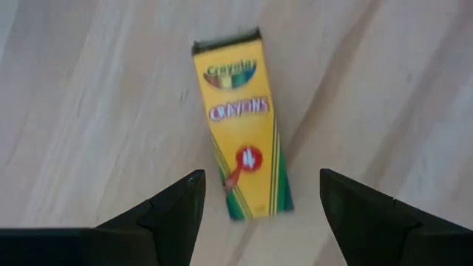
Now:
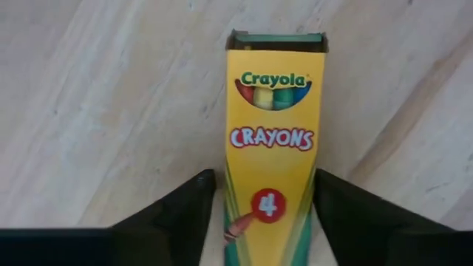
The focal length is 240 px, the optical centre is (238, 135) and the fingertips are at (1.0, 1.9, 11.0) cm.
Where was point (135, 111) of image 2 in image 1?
[134, 109]
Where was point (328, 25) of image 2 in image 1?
[259, 20]
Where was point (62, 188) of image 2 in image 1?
[90, 170]
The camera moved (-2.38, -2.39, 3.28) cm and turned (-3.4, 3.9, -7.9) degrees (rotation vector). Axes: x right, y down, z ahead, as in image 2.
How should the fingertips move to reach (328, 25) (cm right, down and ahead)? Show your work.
Match in image 1: (259, 20)
Lens distortion: small
Corrected for the turn = (259, 20) rotated by (3.4, -3.9, 7.9) degrees = (260, 6)
Disparity in x = 260 − 328 = -68 px
Pixels from centre = 260 − 238 = 22 px
Depth = (focal length × move right − pixels from centre × move ahead) / disparity = (240 × (-2.38) − 22 × 3.28) / (-68) = (-571.2 − 72.16) / (-68) = -643.36 / (-68) = 9.5 cm
Right of the camera = (x − centre x) × depth / focal length = (328 − 238) × 9.5 / 240 = 3.6 cm
Down from the camera = (y − centre y) × depth / focal length = (25 − 135) × 9.5 / 240 = -4.4 cm
From the fingertips = (right, down, depth) − fingertips = (3.6, -4.4, 9.5) − (1.0, 1.9, 11.0) = (2.6, -6.3, -1.5) cm
Between the fingers? no
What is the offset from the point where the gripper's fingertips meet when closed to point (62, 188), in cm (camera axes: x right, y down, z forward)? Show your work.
Match in image 1: (90, 170)
Lens distortion: small
Corrected for the turn = (90, 170) rotated by (3.4, -3.9, 7.9) degrees = (65, 134)
Disparity in y = 134 − 188 = -54 px
Pixels from centre = 134 − 135 = -1 px
Depth = (focal length × move down − pixels from centre × move ahead) / disparity = (240 × (-2.39) − (-1) × 3.28) / (-54) = (-573.6 − (-3.28)) / (-54) = -570.32 / (-54) = 10.6 cm
Right of the camera = (x − centre x) × depth / focal length = (62 − 238) × 10.6 / 240 = -7.8 cm
Down from the camera = (y − centre y) × depth / focal length = (188 − 135) × 10.6 / 240 = 2.3 cm
From the fingertips = (right, down, depth) − fingertips = (-7.8, 2.3, 10.6) − (1.0, 1.9, 11.0) = (-8.8, 0.4, -0.4) cm
Between the fingers? no
